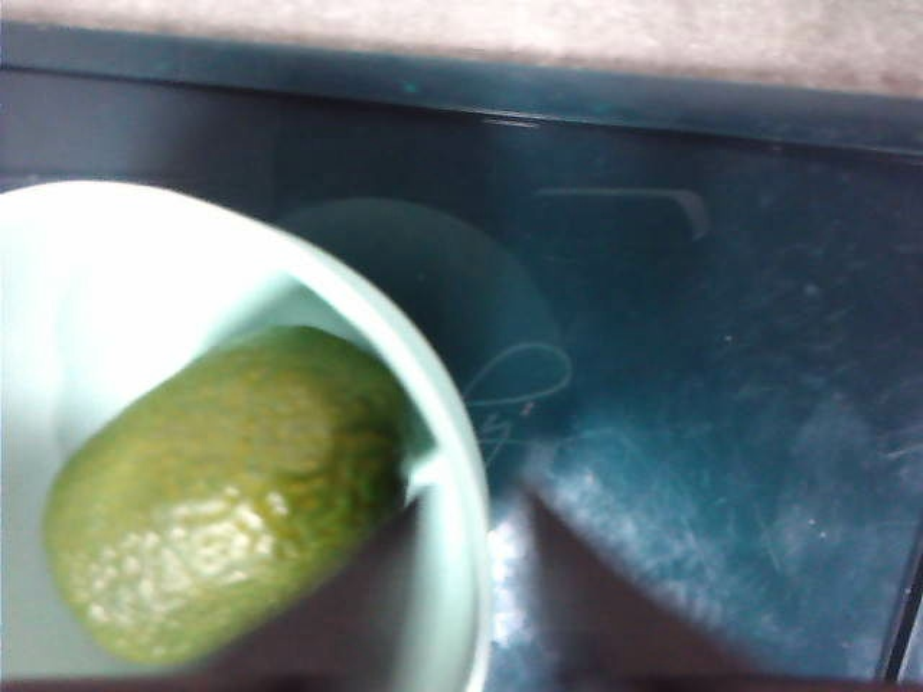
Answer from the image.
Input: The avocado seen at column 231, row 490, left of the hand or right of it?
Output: left
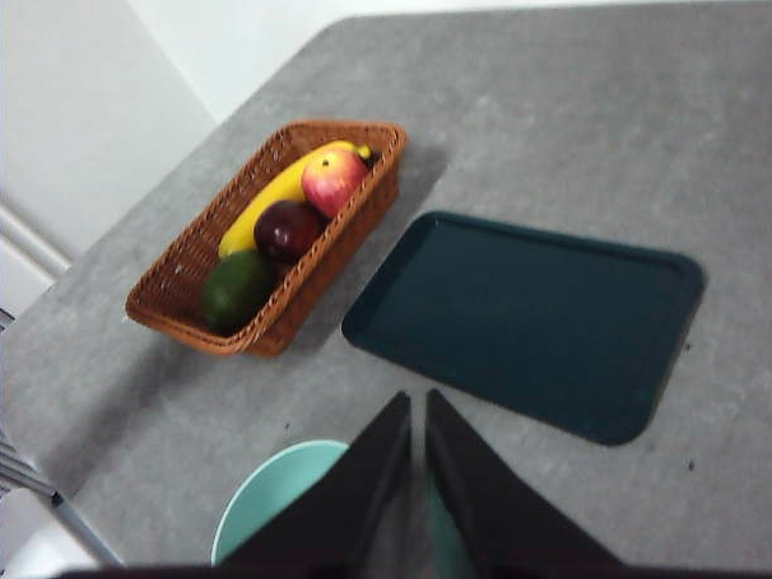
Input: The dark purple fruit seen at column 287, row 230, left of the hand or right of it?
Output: left
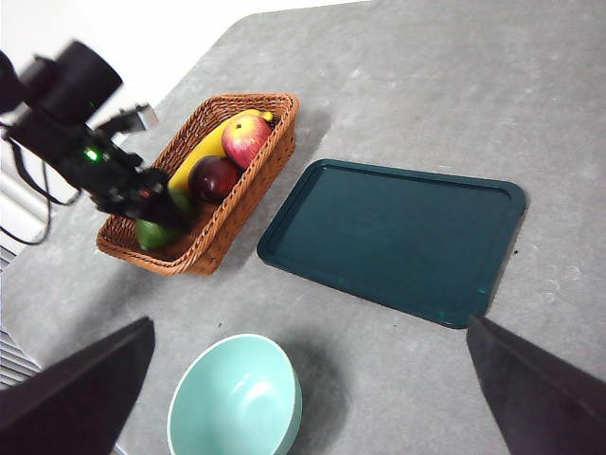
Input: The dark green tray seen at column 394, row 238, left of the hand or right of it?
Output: right
